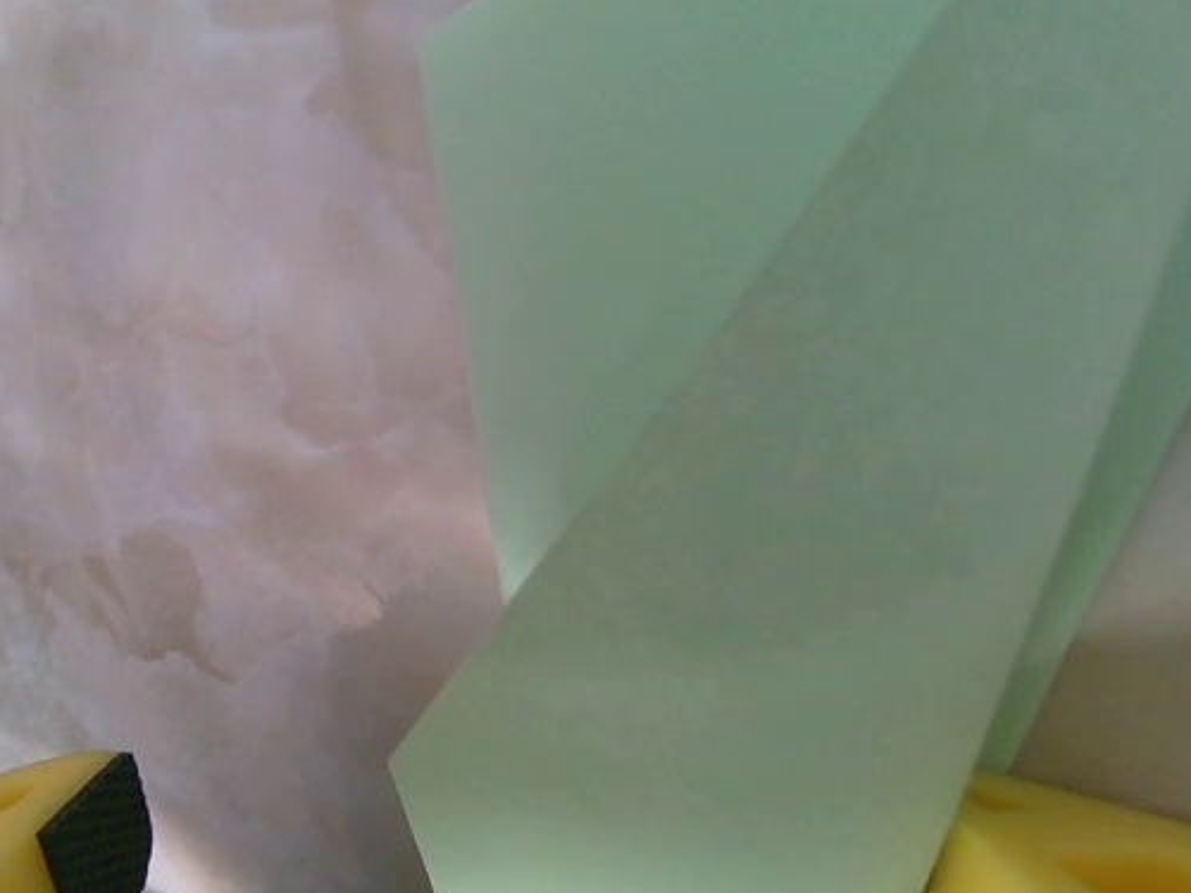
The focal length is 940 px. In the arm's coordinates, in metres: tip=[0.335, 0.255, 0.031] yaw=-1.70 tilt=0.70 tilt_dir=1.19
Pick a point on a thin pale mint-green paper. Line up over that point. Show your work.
Thin pale mint-green paper: at (684, 784)
Where the gripper would land: (505, 790)
Offset right in the picture: about 0.016 m
Offset up in the picture: about 0.004 m
Picture right, in the arm's axes = (cos(yaw), sin(yaw)) = (cos(-1.70), sin(-1.70)) = (-0.129, -0.992)
Picture up, in the arm's axes = (-sin(yaw), cos(yaw)) = (0.992, -0.129)
Move = offset right * picture right + offset up * picture up = 0.016 * (-0.129, -0.992) + 0.004 * (0.992, -0.129) = (0.002, -0.016) m
New position = tip + move = (0.335, 0.255) + (0.002, -0.016) = (0.337, 0.239) m
Length of the move = sqrt(0.002^2 + (-0.016)^2) = 0.016 m
Already lined up (within 0.02 m)? 0.016 < 0.02, so yes
